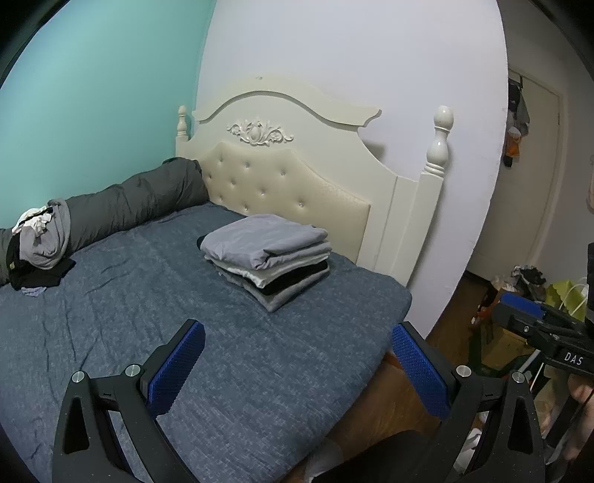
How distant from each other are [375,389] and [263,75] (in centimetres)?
138.2

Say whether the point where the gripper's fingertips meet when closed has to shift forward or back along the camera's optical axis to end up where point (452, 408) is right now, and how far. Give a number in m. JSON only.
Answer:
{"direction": "back", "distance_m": 0.082}

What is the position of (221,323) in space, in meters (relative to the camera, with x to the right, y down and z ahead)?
(-0.190, 0.170, 0.519)

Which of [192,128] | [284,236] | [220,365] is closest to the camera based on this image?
[220,365]

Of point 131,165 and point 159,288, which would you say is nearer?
point 159,288

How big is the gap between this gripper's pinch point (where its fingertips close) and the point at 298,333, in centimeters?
39.7

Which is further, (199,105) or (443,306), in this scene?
(199,105)

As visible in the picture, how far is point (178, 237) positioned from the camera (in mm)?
857

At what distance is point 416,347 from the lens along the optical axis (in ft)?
0.283

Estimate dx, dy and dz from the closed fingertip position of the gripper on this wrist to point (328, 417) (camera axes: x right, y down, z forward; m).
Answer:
(0.054, 0.262, 0.204)

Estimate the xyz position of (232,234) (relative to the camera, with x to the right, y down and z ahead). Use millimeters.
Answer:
(-196, -55, 649)

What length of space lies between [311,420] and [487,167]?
798 millimetres

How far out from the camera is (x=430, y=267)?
0.715m

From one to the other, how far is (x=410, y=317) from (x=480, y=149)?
67.9 centimetres

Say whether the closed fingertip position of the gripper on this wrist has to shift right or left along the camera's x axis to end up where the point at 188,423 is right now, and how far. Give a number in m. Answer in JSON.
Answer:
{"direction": "left", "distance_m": 0.197}

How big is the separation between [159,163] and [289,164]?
96.3 centimetres

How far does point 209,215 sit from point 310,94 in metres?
0.705

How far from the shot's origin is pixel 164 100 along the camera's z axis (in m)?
0.979

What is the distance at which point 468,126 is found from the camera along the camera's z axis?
1.545ft

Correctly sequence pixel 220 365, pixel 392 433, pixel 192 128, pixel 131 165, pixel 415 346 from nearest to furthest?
pixel 415 346 < pixel 220 365 < pixel 392 433 < pixel 131 165 < pixel 192 128

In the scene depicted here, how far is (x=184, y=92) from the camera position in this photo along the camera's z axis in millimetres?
1059

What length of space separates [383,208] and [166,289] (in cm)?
70.4

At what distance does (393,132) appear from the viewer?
0.631m

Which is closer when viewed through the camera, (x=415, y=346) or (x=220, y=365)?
(x=415, y=346)

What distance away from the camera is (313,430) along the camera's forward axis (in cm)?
30.9

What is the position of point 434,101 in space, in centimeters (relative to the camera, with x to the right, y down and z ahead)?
(42.2, -47.4, 50.4)

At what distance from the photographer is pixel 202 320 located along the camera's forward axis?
51.8 centimetres
